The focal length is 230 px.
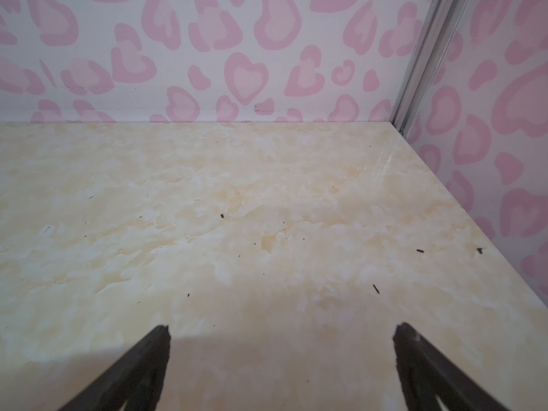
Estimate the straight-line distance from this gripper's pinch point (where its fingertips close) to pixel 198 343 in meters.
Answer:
0.11

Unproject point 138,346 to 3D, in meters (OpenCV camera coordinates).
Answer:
(-0.047, 0.046, 0.081)

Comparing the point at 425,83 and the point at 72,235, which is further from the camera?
the point at 425,83

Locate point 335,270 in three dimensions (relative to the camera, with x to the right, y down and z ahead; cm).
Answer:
(5.8, 5.7, 21.5)

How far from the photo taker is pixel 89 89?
0.39 metres

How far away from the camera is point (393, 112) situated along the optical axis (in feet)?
1.44

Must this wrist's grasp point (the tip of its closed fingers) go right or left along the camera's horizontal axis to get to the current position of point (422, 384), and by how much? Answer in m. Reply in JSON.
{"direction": "right", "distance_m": 0.048}

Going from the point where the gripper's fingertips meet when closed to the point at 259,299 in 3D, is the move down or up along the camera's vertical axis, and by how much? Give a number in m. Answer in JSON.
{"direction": "down", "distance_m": 0.024}

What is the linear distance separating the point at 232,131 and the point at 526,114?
0.38 metres

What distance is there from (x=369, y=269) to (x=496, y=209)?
0.22 meters

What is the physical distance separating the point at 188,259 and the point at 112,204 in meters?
0.12

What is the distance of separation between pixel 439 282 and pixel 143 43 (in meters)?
0.48

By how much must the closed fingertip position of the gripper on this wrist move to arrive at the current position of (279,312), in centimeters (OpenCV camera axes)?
(0.3, 3.1, 9.4)

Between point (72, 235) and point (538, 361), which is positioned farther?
point (72, 235)

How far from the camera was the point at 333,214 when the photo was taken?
0.860 ft

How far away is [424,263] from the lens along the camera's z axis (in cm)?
22.1

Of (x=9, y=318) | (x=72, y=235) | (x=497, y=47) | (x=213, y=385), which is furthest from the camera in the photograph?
(x=497, y=47)

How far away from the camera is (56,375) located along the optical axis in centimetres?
15.8

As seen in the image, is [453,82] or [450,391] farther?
[453,82]

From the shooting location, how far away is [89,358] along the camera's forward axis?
0.541ft

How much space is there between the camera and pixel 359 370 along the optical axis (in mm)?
162

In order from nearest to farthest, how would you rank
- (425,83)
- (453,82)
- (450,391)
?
(450,391) → (453,82) → (425,83)

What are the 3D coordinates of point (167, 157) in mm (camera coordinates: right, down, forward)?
(-148, -63, 327)

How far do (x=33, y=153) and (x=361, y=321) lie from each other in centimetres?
44.9

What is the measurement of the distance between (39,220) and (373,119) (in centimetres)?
52.0

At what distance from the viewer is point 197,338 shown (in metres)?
0.17

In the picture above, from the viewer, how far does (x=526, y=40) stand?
9.89 inches
